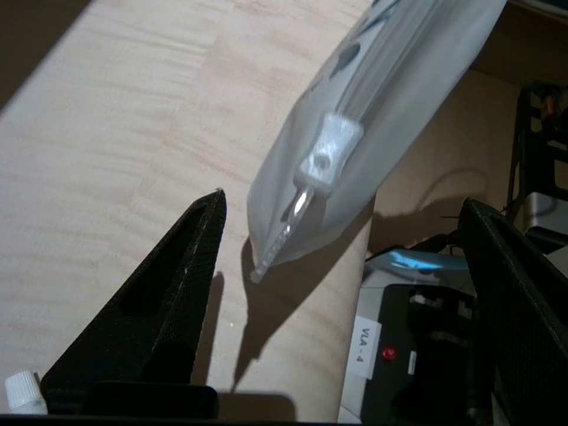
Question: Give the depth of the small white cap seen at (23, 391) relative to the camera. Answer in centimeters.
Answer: About 15.3 centimeters.

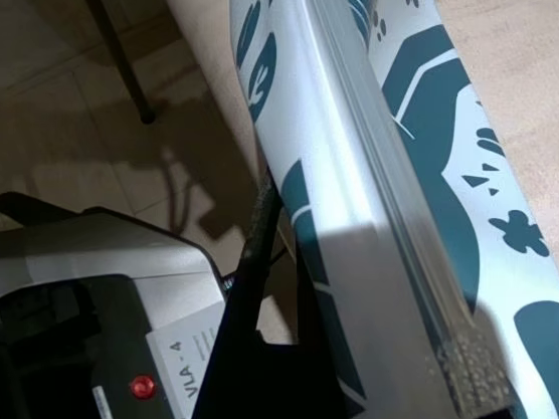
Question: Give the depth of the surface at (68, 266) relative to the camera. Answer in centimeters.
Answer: About 76.6 centimeters.

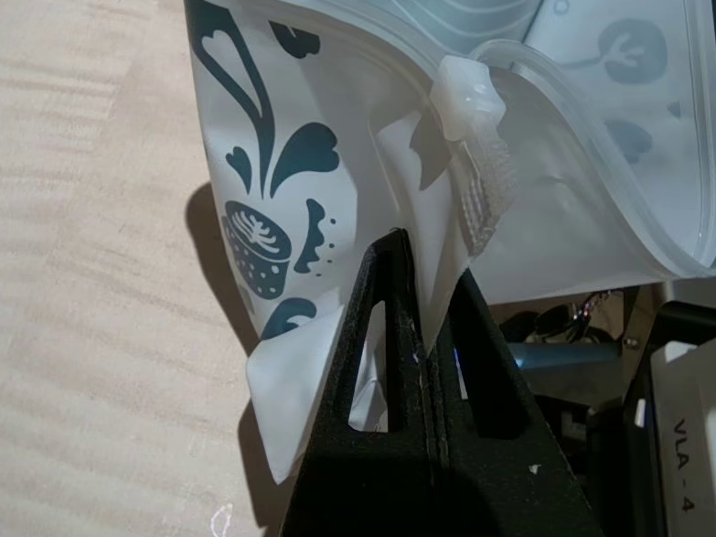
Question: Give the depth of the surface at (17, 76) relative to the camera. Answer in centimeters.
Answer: About 21.5 centimeters.

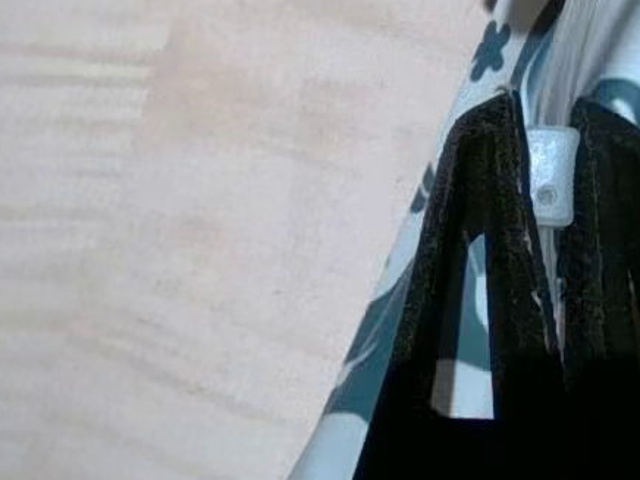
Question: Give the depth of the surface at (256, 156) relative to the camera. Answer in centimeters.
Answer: About 25.6 centimeters.

